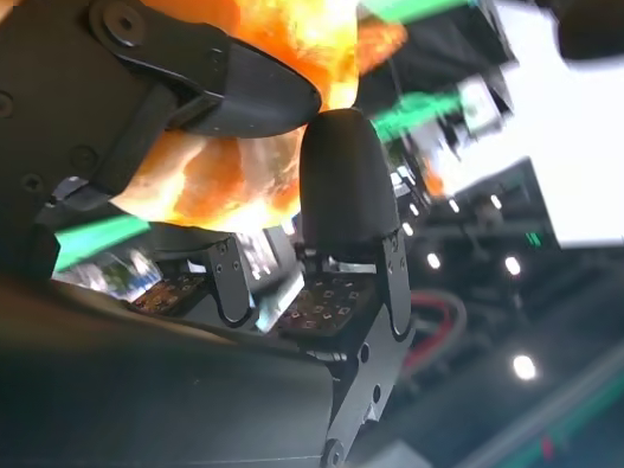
| depth of pixel column 476, row 213 (metres) | 5.97 |
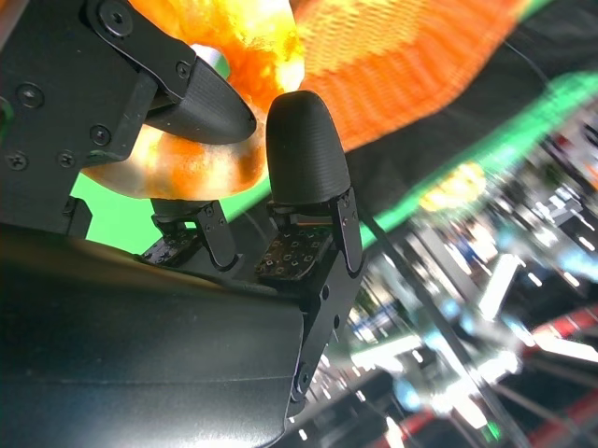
| depth of pixel column 513, row 332 (metres) | 1.44 |
